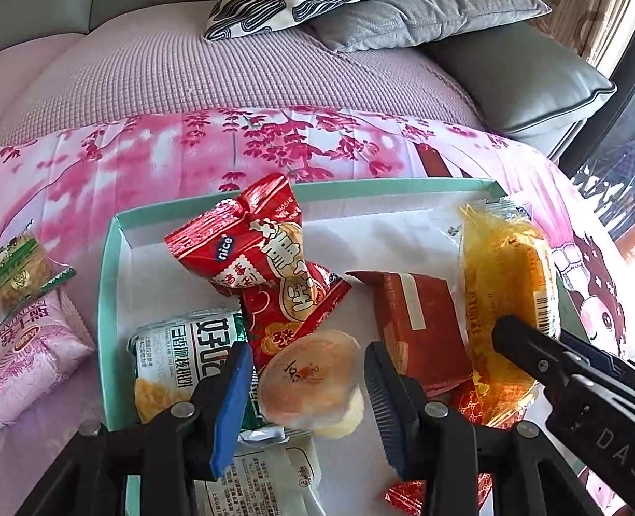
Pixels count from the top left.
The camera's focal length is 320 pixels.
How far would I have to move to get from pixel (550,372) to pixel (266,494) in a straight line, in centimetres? ~12.6 centimetres
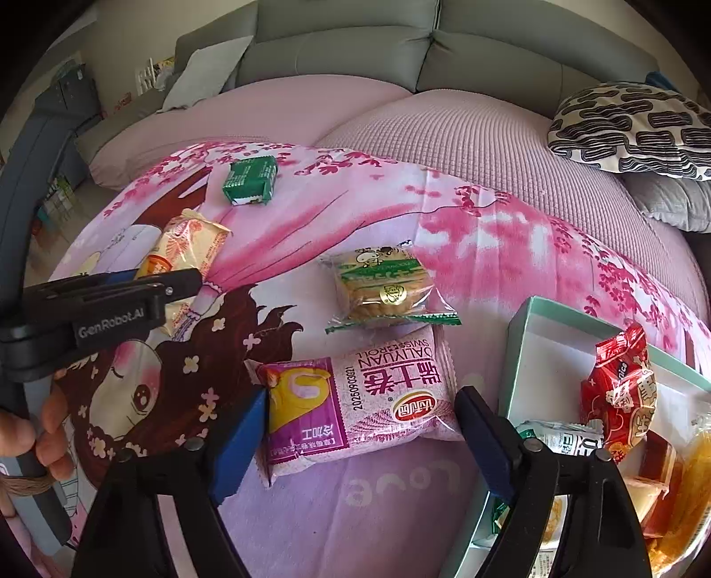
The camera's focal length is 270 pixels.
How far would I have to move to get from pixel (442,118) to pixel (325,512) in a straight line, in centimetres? ~48.9 centimetres
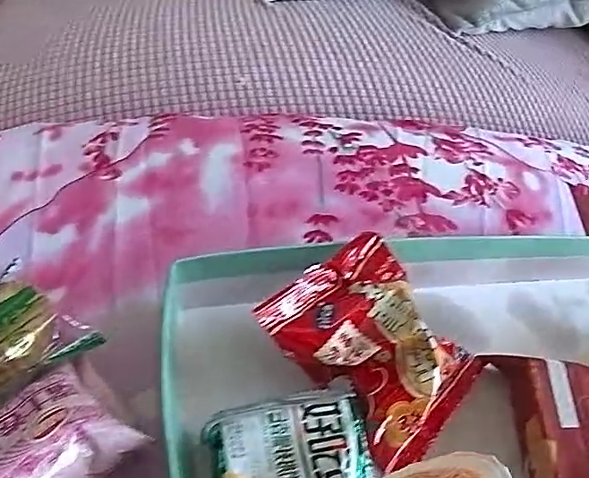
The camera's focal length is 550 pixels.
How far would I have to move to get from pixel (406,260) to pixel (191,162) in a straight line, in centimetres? ~13.9 centimetres
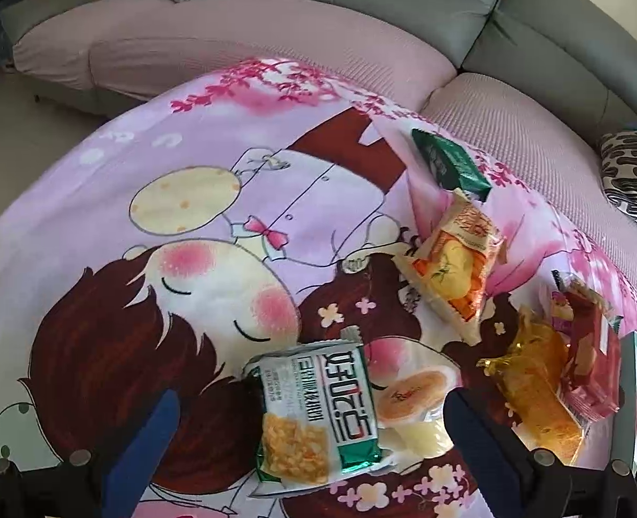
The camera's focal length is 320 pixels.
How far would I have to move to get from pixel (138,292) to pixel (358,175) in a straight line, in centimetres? ~16.6 centimetres
